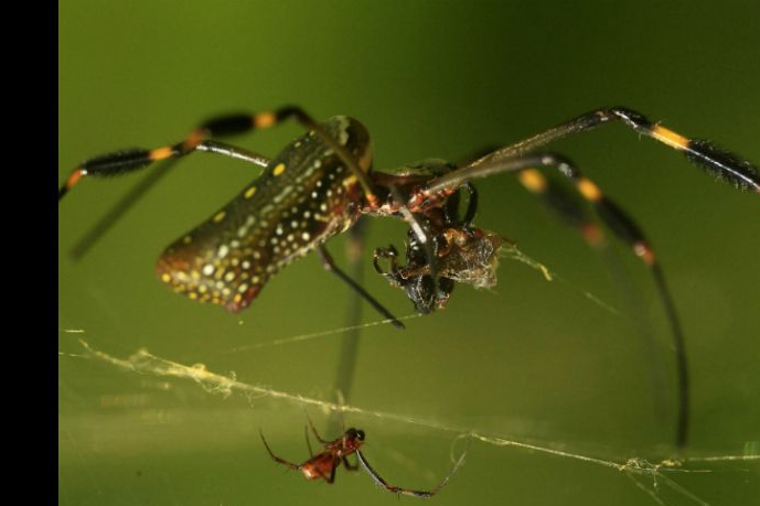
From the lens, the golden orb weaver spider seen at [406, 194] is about ten centimetres away.
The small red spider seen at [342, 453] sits eleven centimetres from the camera.
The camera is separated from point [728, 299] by thirteen centimetres.
